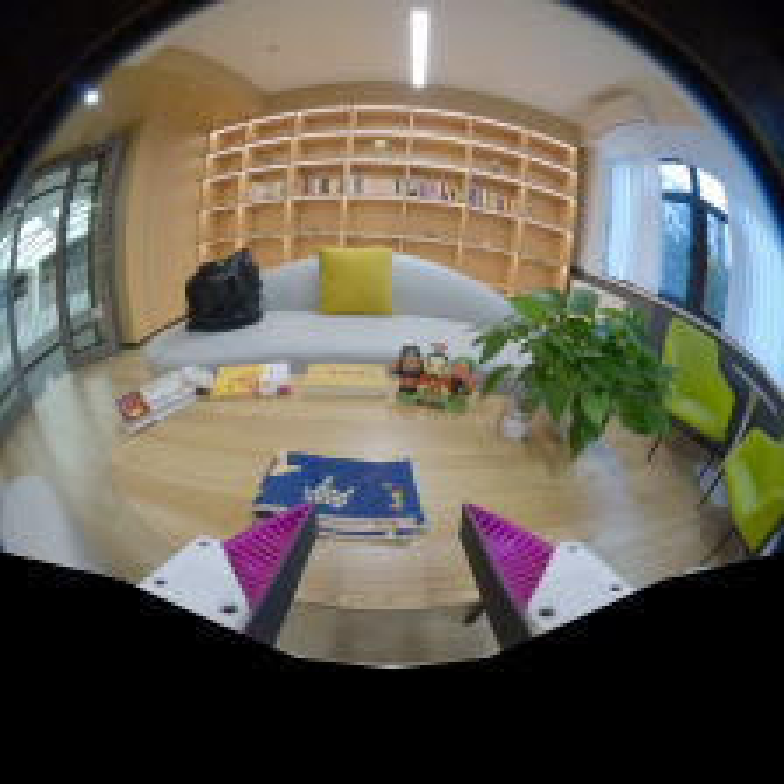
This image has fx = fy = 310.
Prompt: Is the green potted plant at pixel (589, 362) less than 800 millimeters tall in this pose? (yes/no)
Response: yes

